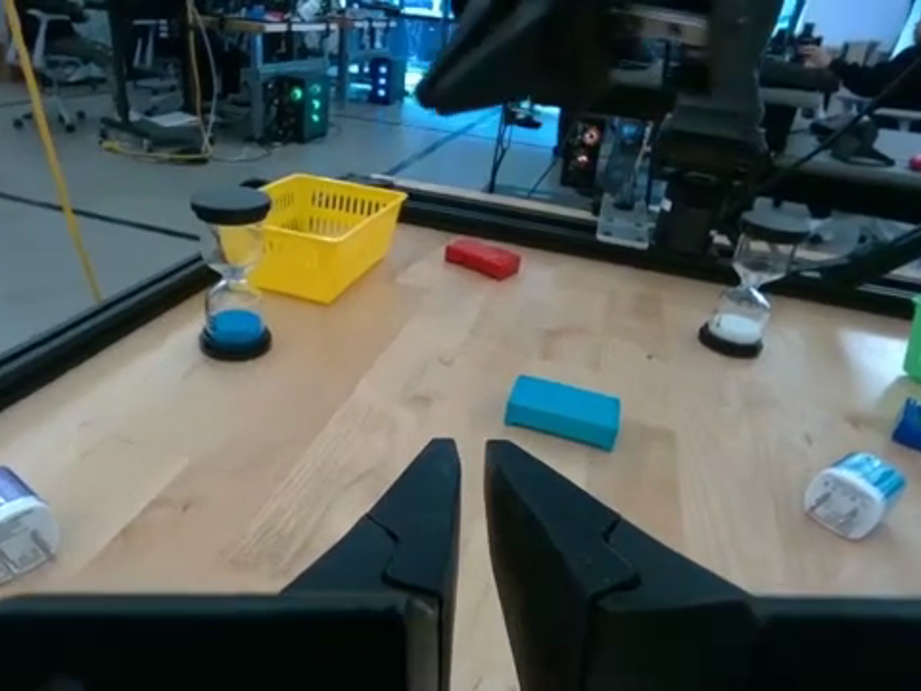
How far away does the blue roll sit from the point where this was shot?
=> about 0.291 meters
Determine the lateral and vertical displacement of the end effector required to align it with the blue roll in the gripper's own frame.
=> right by 0.199 meters; down by 0.107 meters
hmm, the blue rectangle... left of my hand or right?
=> right
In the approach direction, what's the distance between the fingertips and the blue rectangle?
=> about 0.220 meters
